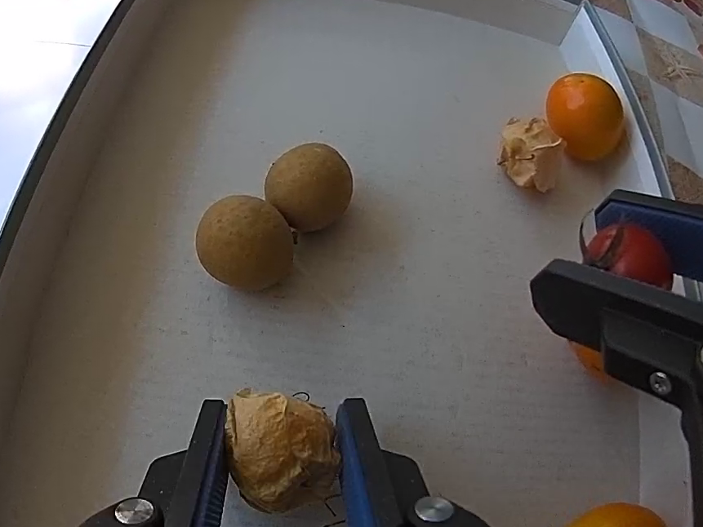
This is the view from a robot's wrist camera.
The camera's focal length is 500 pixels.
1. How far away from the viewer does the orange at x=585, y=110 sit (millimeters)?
Approximately 156 mm.
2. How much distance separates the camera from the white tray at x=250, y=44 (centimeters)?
It's 19.9 cm away.
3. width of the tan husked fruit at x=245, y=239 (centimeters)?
Probably around 2.7 cm.
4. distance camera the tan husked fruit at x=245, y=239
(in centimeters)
Around 13.3 cm.
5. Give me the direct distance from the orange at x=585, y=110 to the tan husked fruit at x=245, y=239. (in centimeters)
It comes to 13.8 cm.
